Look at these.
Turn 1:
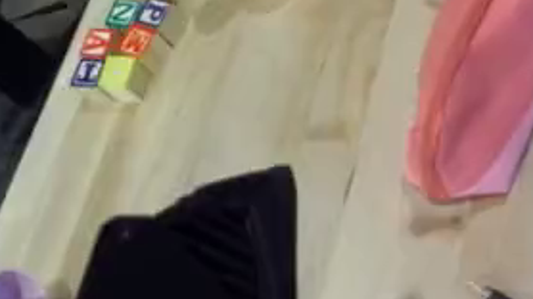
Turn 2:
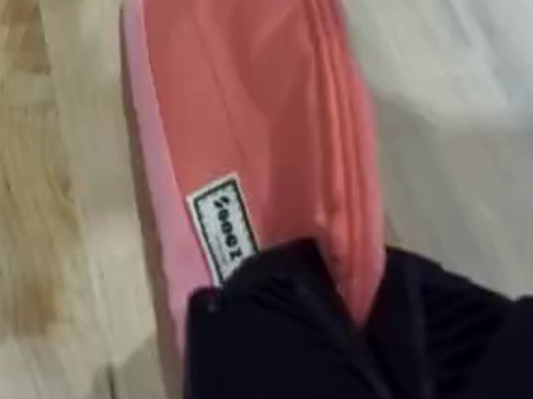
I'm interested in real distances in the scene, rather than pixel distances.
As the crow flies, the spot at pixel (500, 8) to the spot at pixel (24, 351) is 32.3 centimetres.
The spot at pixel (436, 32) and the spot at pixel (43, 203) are 23.4 centimetres apart.
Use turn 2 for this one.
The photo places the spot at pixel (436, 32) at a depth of 38.1 centimetres.
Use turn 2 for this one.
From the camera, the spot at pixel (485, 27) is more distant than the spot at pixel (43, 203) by 13.5 centimetres.
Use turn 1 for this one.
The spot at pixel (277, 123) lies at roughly 56.8 centimetres from the camera.
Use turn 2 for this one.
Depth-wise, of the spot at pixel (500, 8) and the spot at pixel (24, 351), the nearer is the spot at pixel (24, 351).
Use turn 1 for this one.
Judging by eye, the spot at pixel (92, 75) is 62.2 centimetres from the camera.
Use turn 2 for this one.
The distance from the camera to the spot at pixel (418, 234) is 31.2 centimetres.
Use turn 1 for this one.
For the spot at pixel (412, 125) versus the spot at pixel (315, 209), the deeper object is the spot at pixel (315, 209).
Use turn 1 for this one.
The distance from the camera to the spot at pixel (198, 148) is 58.7 centimetres.
